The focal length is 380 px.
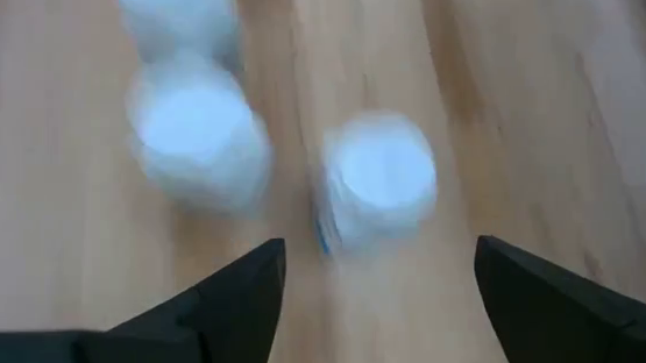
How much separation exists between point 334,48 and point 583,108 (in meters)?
0.196

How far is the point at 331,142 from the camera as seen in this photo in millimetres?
232

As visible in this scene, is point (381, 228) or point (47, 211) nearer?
point (381, 228)

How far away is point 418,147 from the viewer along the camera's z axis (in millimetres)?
146

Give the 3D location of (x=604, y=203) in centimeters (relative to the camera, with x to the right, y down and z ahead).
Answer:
(20.0, 1.5, 25.4)

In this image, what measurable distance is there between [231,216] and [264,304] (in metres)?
0.126

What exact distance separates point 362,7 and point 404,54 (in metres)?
0.045

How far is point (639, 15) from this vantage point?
0.321 meters

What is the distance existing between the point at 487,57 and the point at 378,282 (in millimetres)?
186

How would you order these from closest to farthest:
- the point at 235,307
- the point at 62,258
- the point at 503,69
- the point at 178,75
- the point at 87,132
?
the point at 235,307 < the point at 178,75 < the point at 62,258 < the point at 87,132 < the point at 503,69

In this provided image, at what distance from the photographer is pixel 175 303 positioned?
69 millimetres

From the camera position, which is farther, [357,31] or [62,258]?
[357,31]

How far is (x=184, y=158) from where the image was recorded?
130 mm

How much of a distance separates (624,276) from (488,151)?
0.124m

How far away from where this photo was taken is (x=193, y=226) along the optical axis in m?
0.204

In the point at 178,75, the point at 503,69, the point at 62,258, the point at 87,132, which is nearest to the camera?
the point at 178,75

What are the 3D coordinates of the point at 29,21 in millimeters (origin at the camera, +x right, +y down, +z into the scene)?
(-165, -90, 222)

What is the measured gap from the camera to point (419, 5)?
0.278m

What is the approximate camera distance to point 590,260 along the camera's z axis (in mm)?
238

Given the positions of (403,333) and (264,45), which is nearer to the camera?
(403,333)

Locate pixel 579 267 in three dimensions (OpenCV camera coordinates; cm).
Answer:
(16.8, 5.6, 23.5)

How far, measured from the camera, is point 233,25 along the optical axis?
0.189 metres

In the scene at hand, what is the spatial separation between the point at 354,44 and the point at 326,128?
67 millimetres
